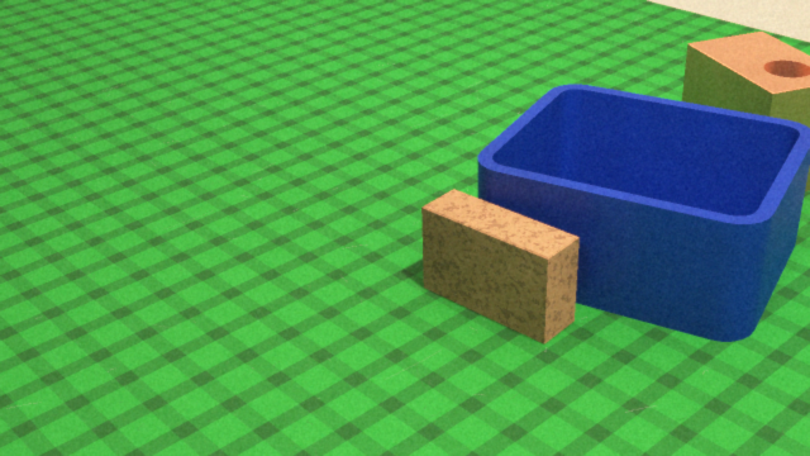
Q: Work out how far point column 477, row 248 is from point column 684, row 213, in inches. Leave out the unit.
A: 3.8
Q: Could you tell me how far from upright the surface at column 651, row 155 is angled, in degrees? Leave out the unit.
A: 0
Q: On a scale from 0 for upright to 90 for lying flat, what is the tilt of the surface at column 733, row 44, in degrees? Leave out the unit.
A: 90
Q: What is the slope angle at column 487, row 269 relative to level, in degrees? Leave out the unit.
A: 90
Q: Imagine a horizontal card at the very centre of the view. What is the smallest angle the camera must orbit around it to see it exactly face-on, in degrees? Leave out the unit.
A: 60
